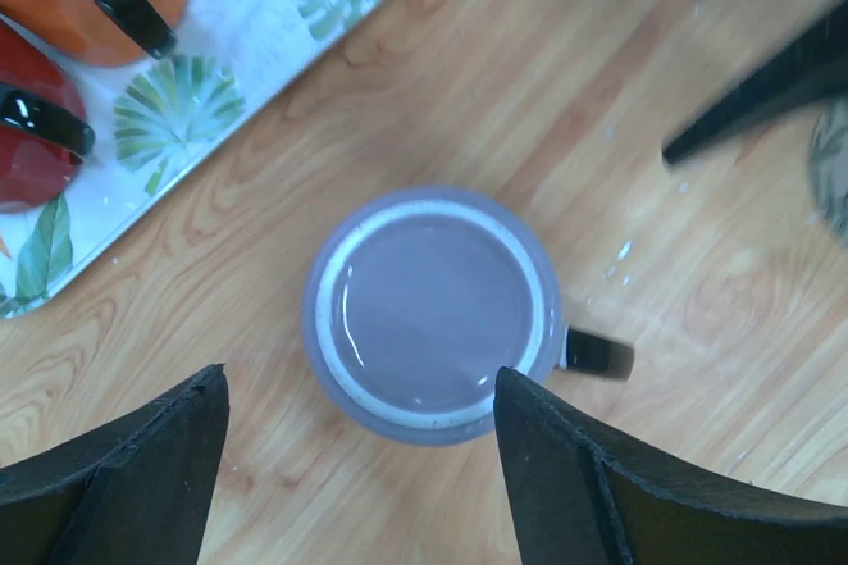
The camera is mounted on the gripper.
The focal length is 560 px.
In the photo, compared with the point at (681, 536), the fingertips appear higher.
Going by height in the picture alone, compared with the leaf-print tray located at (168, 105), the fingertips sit lower.
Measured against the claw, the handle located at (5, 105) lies left.
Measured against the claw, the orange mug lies left.
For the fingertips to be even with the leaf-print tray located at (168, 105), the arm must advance 17 cm.
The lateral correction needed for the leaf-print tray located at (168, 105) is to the left.
